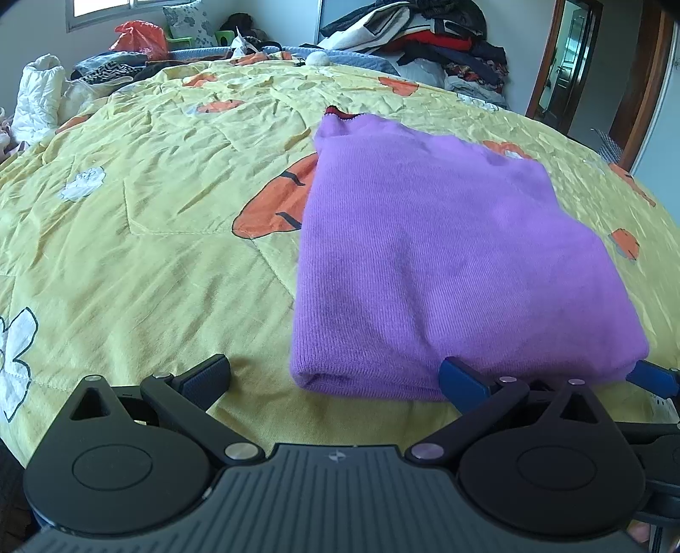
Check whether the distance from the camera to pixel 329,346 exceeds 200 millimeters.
No
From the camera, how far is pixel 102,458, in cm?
4.8 centimeters
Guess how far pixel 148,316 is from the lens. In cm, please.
15.6 centimeters
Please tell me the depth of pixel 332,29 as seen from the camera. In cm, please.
170.7 centimeters
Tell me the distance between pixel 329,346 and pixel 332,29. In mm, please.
2416 millimeters
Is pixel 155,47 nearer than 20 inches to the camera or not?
No
